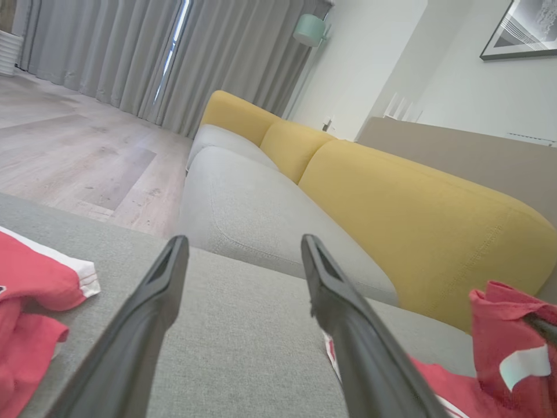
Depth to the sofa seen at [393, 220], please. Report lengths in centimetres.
97 cm or so.
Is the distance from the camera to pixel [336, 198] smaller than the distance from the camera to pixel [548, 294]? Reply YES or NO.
NO
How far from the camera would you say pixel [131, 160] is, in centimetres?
Its depth is about 173 cm.
